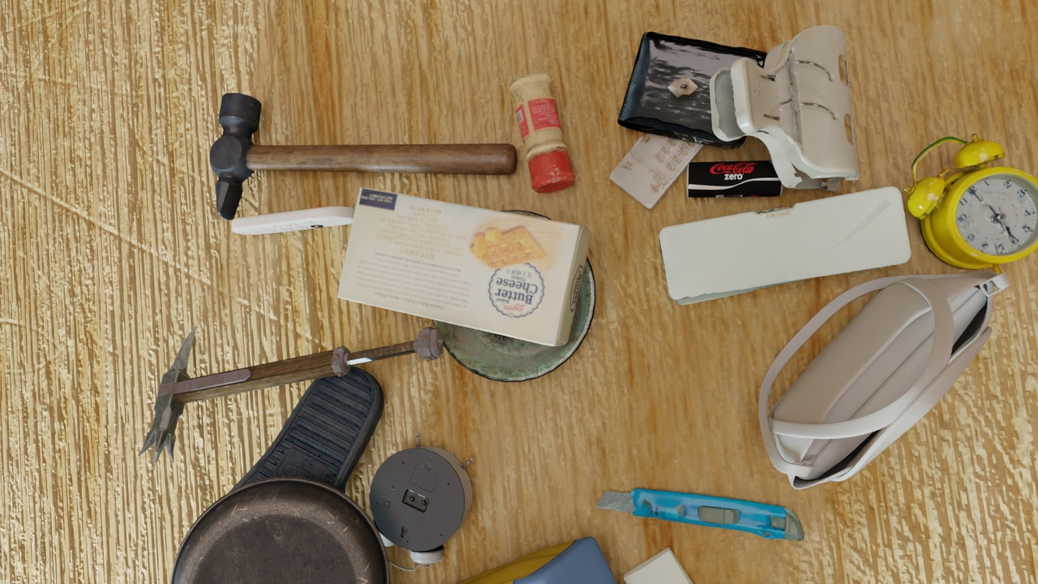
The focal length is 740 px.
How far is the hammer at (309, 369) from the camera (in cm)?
72.3
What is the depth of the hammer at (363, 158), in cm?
74.5
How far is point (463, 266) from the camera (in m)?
0.631
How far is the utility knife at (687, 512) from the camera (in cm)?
65.6
